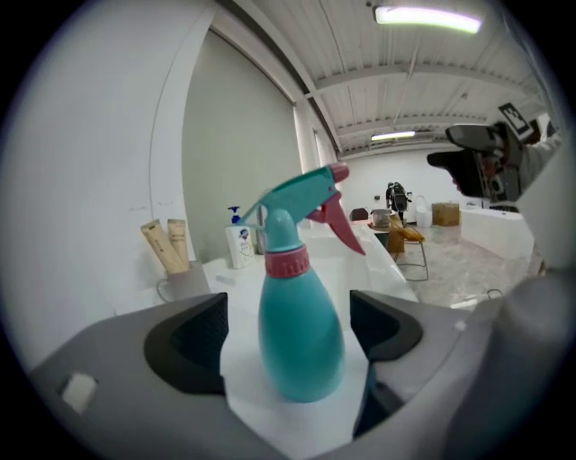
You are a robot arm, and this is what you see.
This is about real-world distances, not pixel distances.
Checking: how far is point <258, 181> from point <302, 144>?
1.202 m
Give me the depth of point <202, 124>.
0.498 m
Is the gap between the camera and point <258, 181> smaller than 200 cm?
yes
